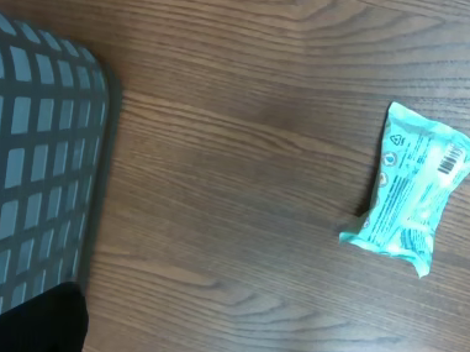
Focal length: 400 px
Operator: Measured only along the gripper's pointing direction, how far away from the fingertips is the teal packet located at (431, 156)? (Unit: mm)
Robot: 226mm
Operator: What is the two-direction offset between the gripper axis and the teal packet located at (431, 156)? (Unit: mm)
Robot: right 116mm, down 65mm
